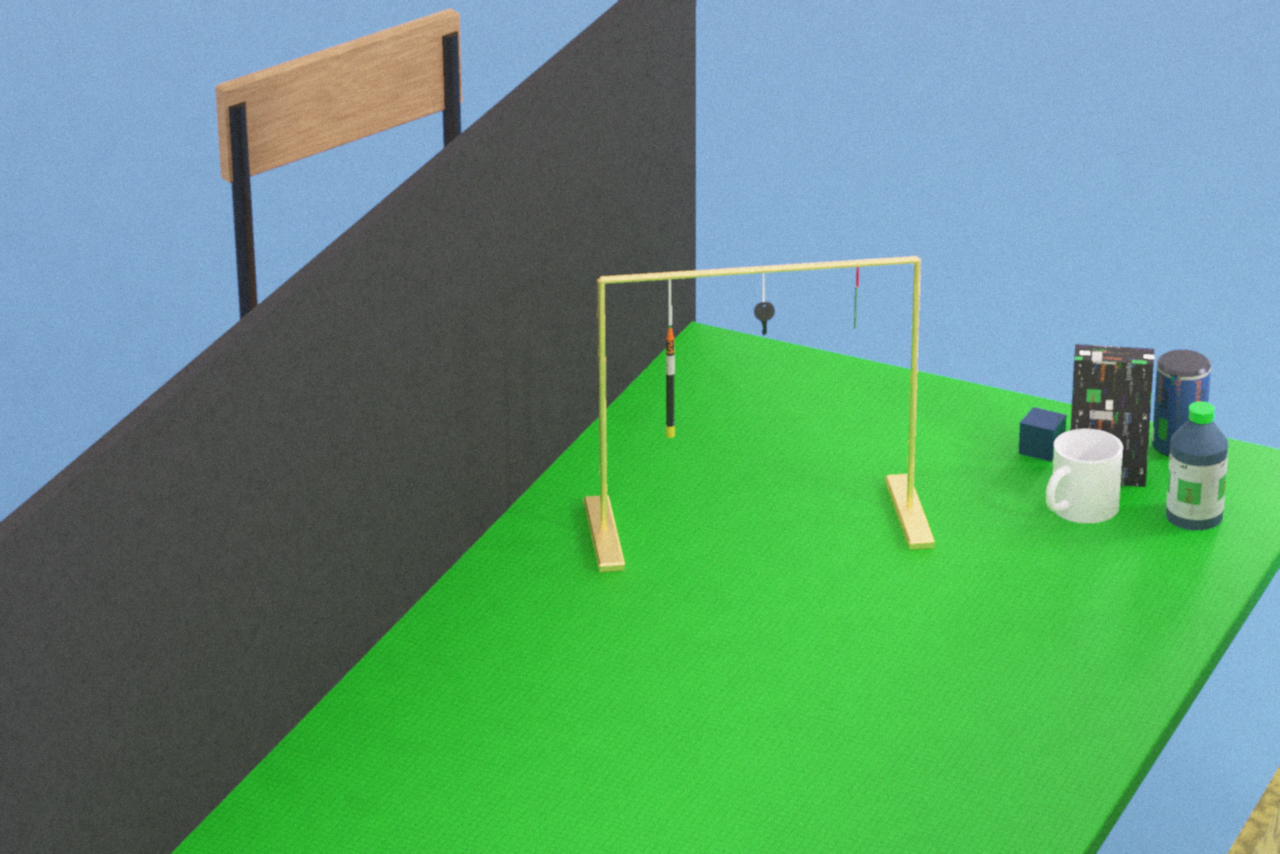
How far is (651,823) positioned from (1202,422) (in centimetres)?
91.0

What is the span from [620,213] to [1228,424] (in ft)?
6.18

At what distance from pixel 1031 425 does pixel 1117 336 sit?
192.9 cm

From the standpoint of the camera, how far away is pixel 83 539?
3959 mm

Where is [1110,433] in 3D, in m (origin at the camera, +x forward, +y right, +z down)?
(4.887, 0.569, 0.008)

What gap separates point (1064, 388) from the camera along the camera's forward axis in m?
6.70

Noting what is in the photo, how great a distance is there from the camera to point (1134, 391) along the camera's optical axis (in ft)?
15.93

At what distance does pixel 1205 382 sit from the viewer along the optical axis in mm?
4932

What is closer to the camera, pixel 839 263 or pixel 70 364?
pixel 839 263

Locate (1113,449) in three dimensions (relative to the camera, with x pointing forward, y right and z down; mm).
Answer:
(4862, 570, 27)

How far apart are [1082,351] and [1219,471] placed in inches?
8.71

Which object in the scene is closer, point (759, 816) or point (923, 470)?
point (759, 816)

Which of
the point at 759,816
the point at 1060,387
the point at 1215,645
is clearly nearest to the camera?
the point at 759,816

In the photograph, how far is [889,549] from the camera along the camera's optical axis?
15.731ft

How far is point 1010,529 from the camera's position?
4833 mm

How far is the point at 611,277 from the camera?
4.65 meters

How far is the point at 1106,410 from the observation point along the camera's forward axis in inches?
191.82
